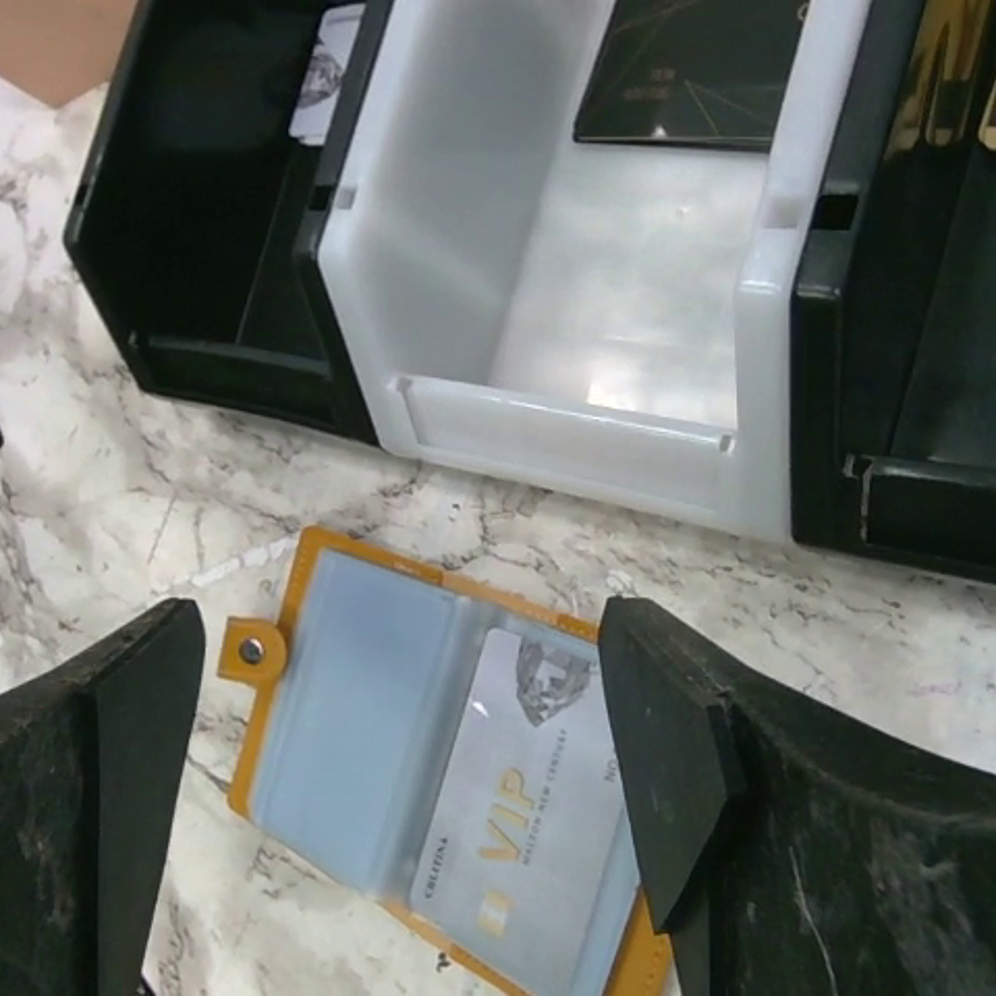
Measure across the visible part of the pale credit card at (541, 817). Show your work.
Actual size ≈ 5.3 cm
Edge pixels: (440, 787), (613, 839)
Size in the image = √((613 - 440)² + (839 - 787)²) = 181 px
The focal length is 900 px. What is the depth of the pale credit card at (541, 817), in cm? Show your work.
Depth = focal length · actual size / size in the image = 900 · 5.3 / 181 = 26.4 cm
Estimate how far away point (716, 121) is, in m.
0.26
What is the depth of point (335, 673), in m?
0.29
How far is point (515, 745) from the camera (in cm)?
25.5
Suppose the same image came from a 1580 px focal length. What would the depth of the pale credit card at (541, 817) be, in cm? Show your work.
Depth = focal length · actual size / size in the image = 1580 · 5.3 / 181 = 46.3 cm
